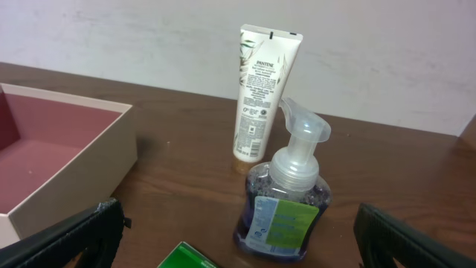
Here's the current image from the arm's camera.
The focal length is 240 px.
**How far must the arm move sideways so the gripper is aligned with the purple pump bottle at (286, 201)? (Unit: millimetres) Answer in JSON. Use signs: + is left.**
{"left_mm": -43}

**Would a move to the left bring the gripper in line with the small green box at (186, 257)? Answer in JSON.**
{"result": true}

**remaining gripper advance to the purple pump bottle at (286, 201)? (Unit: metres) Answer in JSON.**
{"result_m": 0.091}

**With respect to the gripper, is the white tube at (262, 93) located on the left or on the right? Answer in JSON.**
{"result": "right"}

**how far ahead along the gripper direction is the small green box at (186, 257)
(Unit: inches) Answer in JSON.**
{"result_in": 3.3}

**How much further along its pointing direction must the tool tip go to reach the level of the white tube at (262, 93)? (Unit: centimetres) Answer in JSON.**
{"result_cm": 23.4}

